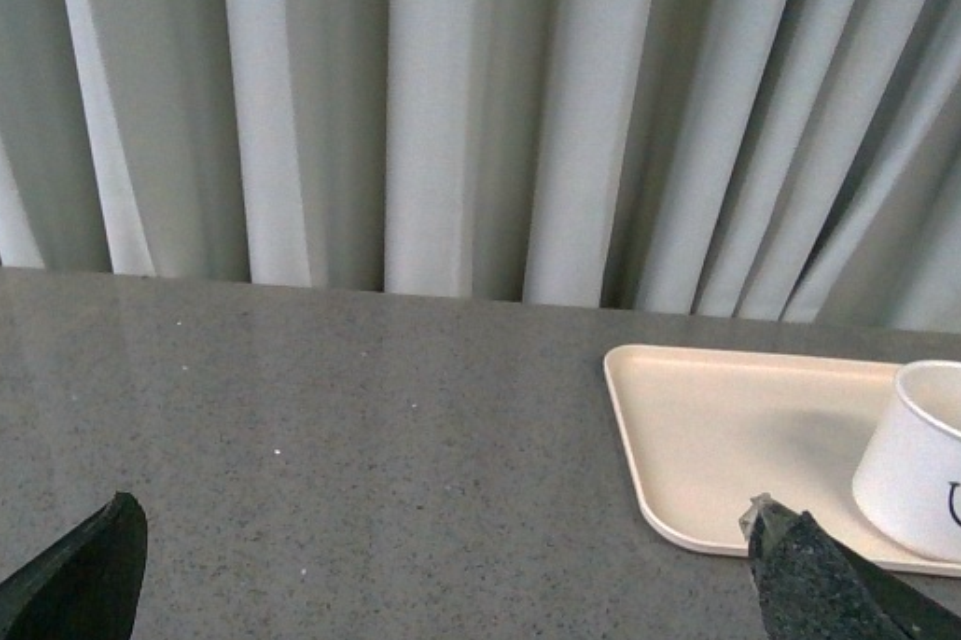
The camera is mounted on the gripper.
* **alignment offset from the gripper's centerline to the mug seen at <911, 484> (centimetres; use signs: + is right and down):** (+28.2, +18.5)
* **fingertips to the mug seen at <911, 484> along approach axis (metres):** 0.235
